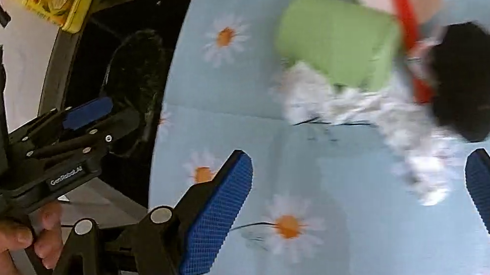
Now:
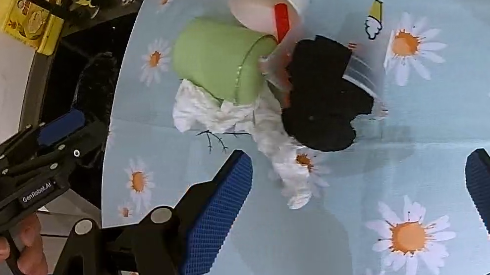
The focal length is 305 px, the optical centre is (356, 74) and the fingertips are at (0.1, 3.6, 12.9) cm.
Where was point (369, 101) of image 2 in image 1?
out of view
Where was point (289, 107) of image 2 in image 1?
[438, 96]
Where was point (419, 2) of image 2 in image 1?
out of view
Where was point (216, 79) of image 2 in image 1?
[344, 62]
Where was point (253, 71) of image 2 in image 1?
[388, 55]
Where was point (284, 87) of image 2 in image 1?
[427, 74]
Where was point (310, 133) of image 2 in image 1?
[467, 124]
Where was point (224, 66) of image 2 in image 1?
[356, 48]
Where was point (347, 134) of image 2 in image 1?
[489, 124]
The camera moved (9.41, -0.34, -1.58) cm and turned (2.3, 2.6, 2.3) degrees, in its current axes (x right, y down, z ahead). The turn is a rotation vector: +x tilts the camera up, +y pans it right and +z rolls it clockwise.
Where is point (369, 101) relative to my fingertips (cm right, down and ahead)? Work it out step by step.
In image 1: out of view, so can't triangulate
Depth ≈ 21.0 cm
Right of the camera = (x − centre x) × depth / focal length = (369 − 356) × 21.0 / 305 = 0.9 cm
Down from the camera = (y − centre y) × depth / focal length = (101 − 74) × 21.0 / 305 = 1.9 cm
From the fingertips = (right, down, depth) − fingertips = (0.9, 1.9, 21.0) − (0.1, 3.6, 12.9) = (0.8, -1.7, 8.1) cm
Between the fingers? no
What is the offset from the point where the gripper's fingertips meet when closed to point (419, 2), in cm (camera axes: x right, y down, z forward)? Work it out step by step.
In image 1: out of view, so can't triangulate
Depth ≈ 26.1 cm
Right of the camera ≈ 5.6 cm
Down from the camera ≈ -6.4 cm
From the fingertips = (right, down, depth) − fingertips = (5.6, -6.4, 26.1) − (0.1, 3.6, 12.9) = (5.5, -10.0, 13.2) cm
Between the fingers? no
